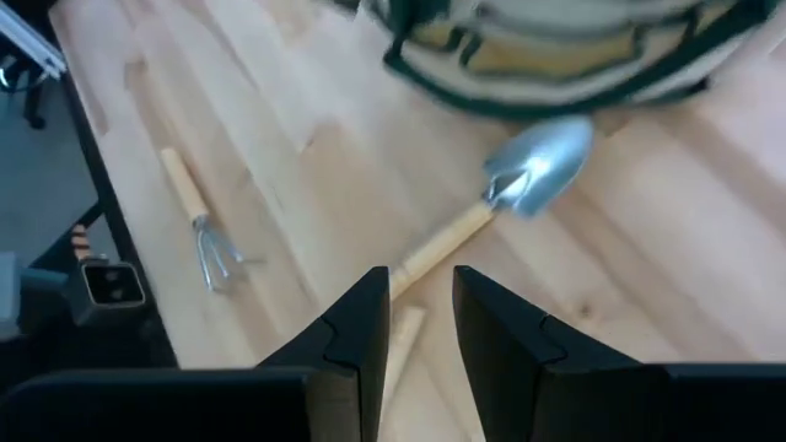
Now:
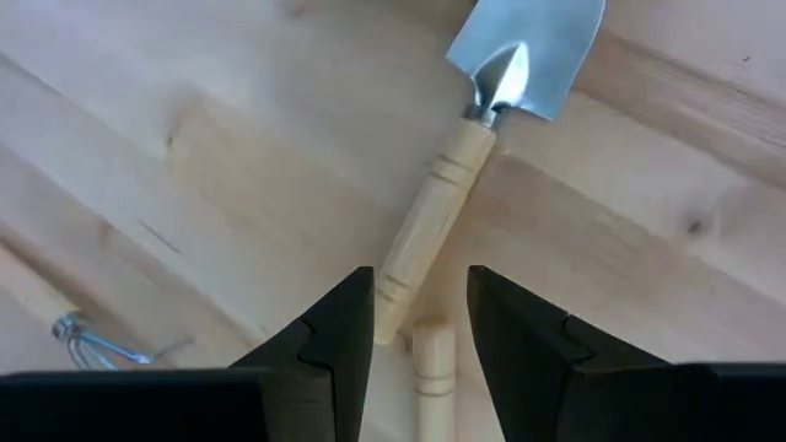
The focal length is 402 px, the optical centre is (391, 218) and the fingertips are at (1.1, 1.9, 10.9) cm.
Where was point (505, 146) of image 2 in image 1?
[497, 223]
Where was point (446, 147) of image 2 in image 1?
[462, 211]
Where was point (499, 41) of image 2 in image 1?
[517, 164]
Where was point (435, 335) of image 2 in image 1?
[410, 310]
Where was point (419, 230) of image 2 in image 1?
[428, 248]
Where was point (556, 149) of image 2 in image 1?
[524, 237]
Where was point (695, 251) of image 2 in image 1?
[584, 325]
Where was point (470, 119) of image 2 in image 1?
[482, 200]
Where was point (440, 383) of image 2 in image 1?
[404, 337]
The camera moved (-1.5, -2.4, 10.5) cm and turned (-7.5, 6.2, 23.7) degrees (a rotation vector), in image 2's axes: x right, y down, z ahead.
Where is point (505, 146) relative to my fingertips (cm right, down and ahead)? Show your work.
In image 1: (497, 223)
Lens distortion: small
With the camera's turn undone = (497, 223) rotated by (7.5, -6.2, -23.7) degrees = (436, 138)
Shift in x = 436 - 505 = -69 px
Pixels from centre = 436 - 391 = 45 px
Depth = (focal length · move right - pixels from centre · move ahead) / shift = (402 · (-1.5) - 45 · 10.5) / (-69) = (-603 - 472.5) / (-69) = -1075.5 / (-69) = 15.6 cm
Right of the camera = (x - centre x) · depth / focal length = (505 - 391) · 15.6 / 402 = 4.4 cm
Down from the camera = (y - centre y) · depth / focal length = (146 - 218) · 15.6 / 402 = -2.8 cm
Offset = (right, down, depth) - fingertips = (4.4, -2.8, 15.6) - (1.1, 1.9, 10.9) = (3.3, -4.7, 4.7) cm
Between the fingers? no
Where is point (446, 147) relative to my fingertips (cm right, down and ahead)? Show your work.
In image 1: (462, 211)
Lens distortion: small
With the camera's turn undone = (462, 211) rotated by (7.5, -6.2, -23.7) degrees = (400, 140)
Shift in x = 400 - 446 = -46 px
Pixels from centre = 400 - 391 = 9 px
Depth = (focal length · move right - pixels from centre · move ahead) / shift = (402 · (-1.5) - 9 · 10.5) / (-46) = (-603 - 94.5) / (-46) = -697.5 / (-46) = 15.2 cm
Right of the camera = (x - centre x) · depth / focal length = (446 - 391) · 15.2 / 402 = 2.1 cm
Down from the camera = (y - centre y) · depth / focal length = (147 - 218) · 15.2 / 402 = -2.7 cm
Offset = (right, down, depth) - fingertips = (2.1, -2.7, 15.2) - (1.1, 1.9, 10.9) = (1.0, -4.6, 4.3) cm
Between the fingers? no
